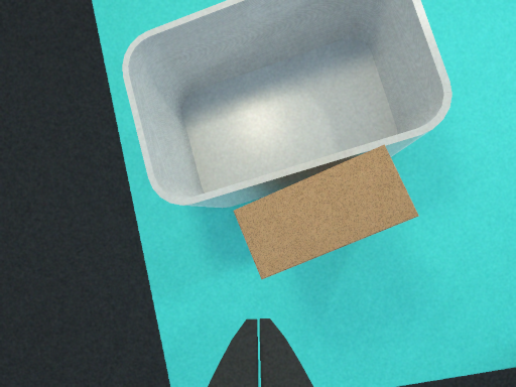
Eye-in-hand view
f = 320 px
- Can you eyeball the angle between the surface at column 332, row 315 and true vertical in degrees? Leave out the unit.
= 90
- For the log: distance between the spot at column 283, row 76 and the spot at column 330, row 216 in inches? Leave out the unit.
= 11.5
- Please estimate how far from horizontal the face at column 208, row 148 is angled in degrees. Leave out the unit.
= 0
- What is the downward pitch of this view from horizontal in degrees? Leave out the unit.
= 81
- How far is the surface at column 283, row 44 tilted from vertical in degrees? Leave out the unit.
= 0
